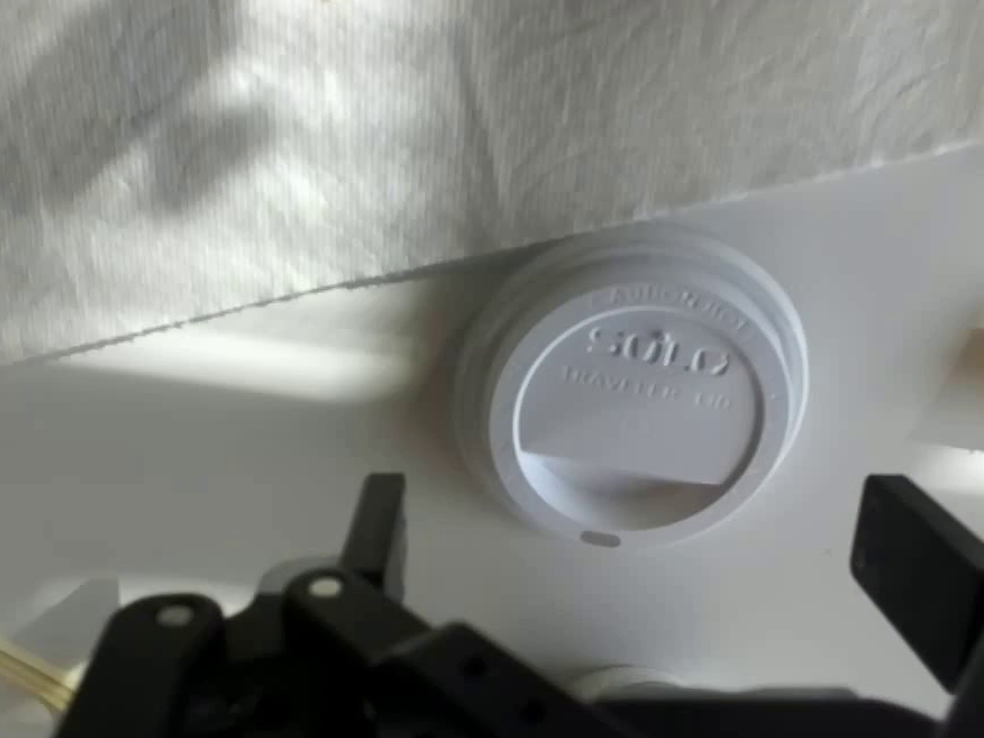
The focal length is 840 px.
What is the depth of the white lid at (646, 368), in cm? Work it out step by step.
Physical size ≈ 8.5 cm
Edges: (522, 514), (742, 257)
Size in pixels = √((742 − 522)² + (514 − 257)²) = 338 px
Distance = focal length × physical size ÷ size in pixels = 840 × 8.5 ÷ 338 = 21.1 cm
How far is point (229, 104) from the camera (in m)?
0.20
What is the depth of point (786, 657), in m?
0.26
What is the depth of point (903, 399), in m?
0.23
